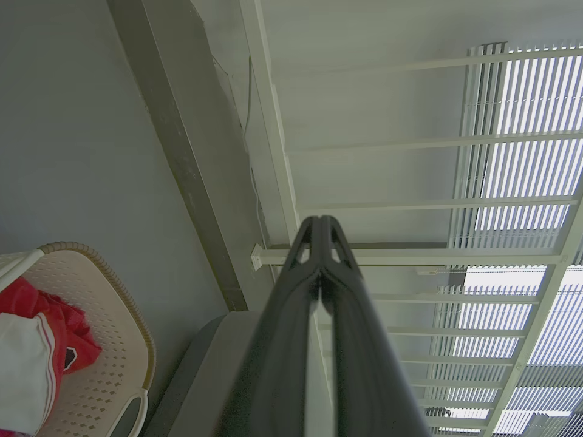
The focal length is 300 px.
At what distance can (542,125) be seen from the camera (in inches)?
28.55

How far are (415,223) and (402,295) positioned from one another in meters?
0.26

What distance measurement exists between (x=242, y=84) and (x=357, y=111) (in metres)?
0.37

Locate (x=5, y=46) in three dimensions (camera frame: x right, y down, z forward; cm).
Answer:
(-39.3, -23.6, 39.7)

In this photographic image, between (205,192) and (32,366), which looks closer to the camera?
(32,366)

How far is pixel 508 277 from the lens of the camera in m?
0.98

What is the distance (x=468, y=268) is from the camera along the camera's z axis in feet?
3.27

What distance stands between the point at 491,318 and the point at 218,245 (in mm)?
1017

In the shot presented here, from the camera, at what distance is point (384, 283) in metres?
1.19

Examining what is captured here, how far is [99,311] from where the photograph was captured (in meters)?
0.45

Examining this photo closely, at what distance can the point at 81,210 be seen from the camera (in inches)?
20.34

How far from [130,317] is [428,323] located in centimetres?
111.0

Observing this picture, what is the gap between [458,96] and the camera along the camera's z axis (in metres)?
0.83

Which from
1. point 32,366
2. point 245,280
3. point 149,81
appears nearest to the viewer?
point 32,366

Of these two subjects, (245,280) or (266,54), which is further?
(245,280)

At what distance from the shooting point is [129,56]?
23.81 inches

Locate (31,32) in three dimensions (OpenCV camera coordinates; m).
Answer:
(-0.386, -0.276, 0.430)

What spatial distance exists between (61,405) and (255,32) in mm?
767

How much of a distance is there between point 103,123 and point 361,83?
68.9 cm

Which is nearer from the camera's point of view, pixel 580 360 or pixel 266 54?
pixel 266 54

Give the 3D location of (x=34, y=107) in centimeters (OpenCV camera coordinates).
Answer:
(-38.1, -16.5, 44.0)

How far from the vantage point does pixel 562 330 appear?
3.640 feet

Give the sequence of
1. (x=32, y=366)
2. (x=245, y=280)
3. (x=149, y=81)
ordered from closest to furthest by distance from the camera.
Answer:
(x=32, y=366) → (x=149, y=81) → (x=245, y=280)
